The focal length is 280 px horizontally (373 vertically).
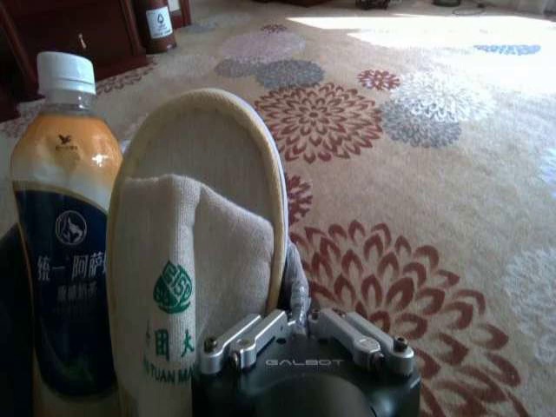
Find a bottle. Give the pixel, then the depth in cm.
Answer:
(68, 226), 17.0 cm

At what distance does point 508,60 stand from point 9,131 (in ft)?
7.842

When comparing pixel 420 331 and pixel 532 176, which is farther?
pixel 532 176

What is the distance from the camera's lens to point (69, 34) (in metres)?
1.417

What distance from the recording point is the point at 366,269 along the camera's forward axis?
2.242 feet

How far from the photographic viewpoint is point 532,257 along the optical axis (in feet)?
2.235

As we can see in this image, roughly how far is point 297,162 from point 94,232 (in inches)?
32.72

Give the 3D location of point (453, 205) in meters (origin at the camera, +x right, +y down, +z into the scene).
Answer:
(0.494, -0.017, 0.809)

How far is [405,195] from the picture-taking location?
0.843 meters

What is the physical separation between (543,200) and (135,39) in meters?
1.914

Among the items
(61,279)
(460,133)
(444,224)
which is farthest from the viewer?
(460,133)

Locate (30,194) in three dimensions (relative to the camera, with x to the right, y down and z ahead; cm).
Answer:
(-14.6, -0.8, 16.3)

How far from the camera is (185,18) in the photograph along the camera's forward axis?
7.193 feet

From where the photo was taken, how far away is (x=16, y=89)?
134.9 centimetres

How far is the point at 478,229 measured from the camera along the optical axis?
2.443ft

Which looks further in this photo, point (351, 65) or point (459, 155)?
point (351, 65)

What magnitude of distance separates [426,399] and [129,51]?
1.844 m

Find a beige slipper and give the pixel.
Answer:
(205, 252)

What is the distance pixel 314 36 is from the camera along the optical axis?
6.110 feet
